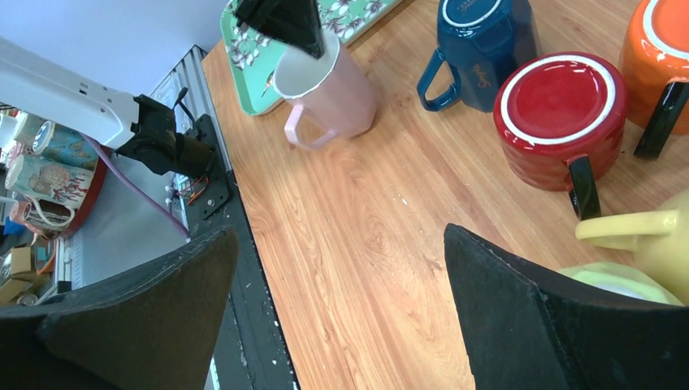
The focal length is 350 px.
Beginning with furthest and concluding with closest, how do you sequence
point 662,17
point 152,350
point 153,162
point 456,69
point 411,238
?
point 153,162
point 411,238
point 456,69
point 662,17
point 152,350

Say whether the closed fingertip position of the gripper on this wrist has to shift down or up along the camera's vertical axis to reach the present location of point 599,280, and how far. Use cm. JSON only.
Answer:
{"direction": "down", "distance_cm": 2.9}

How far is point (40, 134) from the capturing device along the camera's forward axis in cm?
76.7

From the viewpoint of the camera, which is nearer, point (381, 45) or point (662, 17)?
point (662, 17)

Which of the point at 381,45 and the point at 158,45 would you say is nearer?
the point at 381,45

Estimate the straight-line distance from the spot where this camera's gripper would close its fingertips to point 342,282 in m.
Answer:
0.261

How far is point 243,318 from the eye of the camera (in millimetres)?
460

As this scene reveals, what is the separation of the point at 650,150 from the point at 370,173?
251 millimetres

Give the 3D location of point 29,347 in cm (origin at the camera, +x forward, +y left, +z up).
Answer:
(5.3, 4.8, -2.4)

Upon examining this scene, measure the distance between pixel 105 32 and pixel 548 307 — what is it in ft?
2.729

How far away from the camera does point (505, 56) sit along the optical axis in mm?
283

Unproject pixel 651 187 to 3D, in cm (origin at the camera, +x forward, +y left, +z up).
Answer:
(26.9, -24.2, 0.5)

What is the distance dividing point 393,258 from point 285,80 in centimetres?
22.7

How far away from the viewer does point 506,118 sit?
259 millimetres

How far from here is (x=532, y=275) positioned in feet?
0.293

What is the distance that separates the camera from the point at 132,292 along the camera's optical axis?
79mm

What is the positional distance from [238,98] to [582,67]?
1.668 ft

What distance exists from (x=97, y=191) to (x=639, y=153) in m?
0.943

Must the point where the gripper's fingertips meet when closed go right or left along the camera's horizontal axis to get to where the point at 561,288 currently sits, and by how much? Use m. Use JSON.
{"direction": "right", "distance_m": 0.057}

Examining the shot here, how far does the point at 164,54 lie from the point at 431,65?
63.7 centimetres

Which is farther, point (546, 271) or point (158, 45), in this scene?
point (158, 45)

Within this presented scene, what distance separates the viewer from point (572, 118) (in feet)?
0.772

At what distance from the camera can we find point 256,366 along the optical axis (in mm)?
427

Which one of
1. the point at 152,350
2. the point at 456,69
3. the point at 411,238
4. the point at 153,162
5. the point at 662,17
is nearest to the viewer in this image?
the point at 152,350

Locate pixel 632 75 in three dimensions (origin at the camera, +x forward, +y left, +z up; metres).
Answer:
(0.245, -0.207, 0.084)

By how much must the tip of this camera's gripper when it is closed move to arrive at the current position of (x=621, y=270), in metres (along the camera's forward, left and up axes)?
(0.045, -0.164, -0.025)

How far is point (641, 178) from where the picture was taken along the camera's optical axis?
0.274 metres
